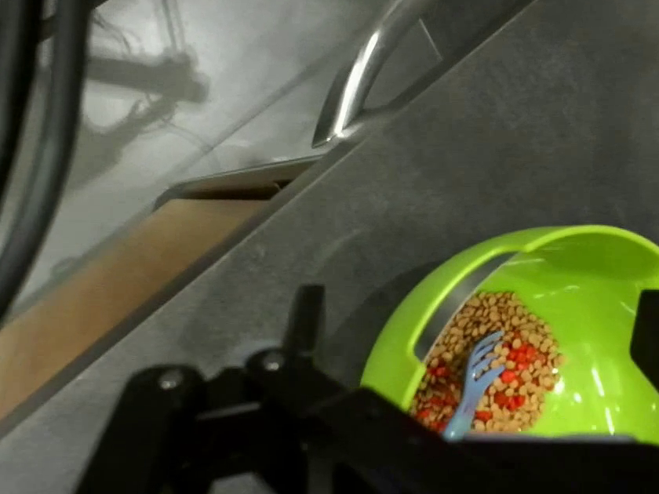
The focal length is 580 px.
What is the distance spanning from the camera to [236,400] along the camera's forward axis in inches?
4.48

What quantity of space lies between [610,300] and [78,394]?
25.3 centimetres

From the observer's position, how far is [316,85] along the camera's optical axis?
116.1 centimetres

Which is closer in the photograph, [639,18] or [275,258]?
[275,258]

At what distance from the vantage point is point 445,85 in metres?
0.30

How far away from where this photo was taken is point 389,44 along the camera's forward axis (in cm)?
37.4

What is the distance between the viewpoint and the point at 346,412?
3.62 inches

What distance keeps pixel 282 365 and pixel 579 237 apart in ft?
0.55

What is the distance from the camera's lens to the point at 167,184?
107.0 cm

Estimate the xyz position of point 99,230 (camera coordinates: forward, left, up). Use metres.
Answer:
(1.035, 0.397, 0.028)

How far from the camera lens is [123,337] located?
0.25 metres

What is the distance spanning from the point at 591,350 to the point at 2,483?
0.931ft

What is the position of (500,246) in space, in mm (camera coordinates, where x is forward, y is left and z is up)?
(227, -69, 0)

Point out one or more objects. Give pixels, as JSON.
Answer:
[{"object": "blue fork", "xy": [477, 379]}]

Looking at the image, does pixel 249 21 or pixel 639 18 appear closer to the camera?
pixel 639 18

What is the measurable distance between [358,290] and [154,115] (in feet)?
2.84

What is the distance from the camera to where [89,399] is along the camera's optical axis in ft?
0.81

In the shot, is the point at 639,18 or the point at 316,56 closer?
the point at 639,18
